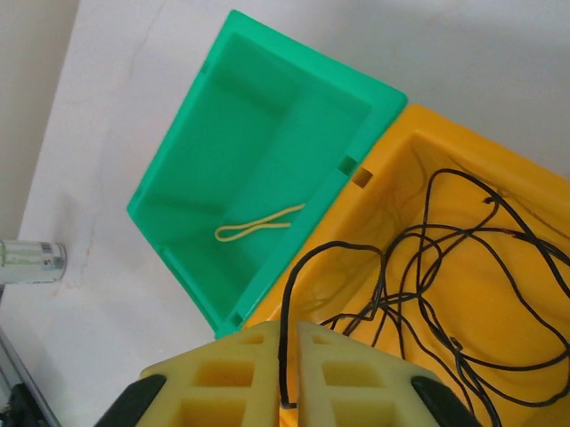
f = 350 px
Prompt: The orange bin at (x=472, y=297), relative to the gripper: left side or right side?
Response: For the orange bin, it's right.

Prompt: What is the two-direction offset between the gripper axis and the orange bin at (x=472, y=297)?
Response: It's 9.5 centimeters right and 4.6 centimeters down.

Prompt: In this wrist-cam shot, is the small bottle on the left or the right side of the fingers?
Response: It's left for the small bottle.

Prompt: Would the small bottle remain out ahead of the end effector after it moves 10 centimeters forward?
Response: Yes

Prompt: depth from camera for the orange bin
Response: The orange bin sits about 17.8 centimeters away.

